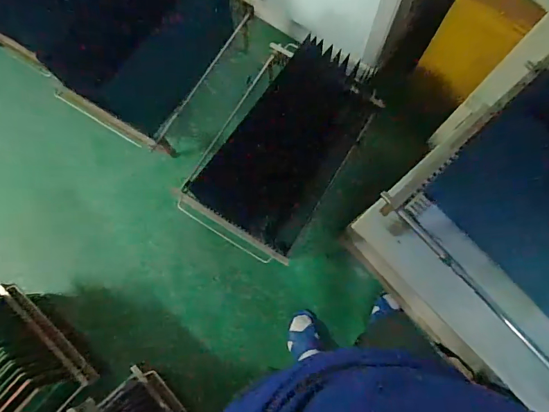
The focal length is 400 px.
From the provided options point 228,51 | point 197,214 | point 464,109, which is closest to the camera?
point 464,109

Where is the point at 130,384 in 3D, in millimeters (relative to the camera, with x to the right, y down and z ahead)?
(-408, 506, 1148)

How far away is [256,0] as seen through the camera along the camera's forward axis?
1.65m

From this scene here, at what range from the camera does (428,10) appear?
1.24 m

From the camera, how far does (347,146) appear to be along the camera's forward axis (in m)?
1.37

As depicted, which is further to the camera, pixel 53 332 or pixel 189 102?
pixel 189 102

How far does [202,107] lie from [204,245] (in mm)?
543

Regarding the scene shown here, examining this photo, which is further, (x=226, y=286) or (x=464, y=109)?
(x=226, y=286)

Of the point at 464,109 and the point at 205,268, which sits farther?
the point at 205,268

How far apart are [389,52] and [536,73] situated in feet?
2.36

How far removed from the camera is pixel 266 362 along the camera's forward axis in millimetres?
1400

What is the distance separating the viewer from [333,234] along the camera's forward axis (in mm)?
1426

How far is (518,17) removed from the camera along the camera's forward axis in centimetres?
105.9

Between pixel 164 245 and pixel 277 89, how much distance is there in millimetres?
729

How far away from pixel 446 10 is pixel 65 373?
4.987 ft

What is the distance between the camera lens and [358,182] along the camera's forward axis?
143.4 centimetres

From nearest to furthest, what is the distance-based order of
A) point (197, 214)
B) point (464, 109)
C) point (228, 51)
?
point (464, 109) → point (197, 214) → point (228, 51)

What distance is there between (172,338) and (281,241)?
1.628ft

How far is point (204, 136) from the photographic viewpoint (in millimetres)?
1626

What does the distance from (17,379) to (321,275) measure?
940 mm

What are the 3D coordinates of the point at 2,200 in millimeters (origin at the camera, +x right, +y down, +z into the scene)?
(-1196, -23, 1780)

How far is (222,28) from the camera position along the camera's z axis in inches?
58.57

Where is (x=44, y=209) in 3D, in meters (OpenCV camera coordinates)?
(-0.981, 0.016, 1.722)
